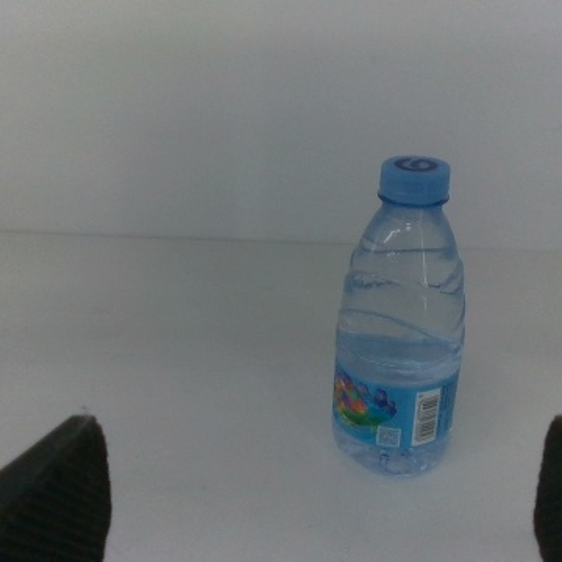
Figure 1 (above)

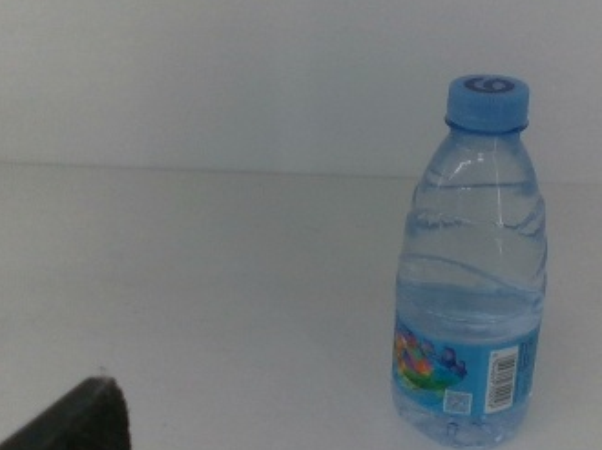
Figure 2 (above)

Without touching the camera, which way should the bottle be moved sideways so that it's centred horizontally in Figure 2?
left

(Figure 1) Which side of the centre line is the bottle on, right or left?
right

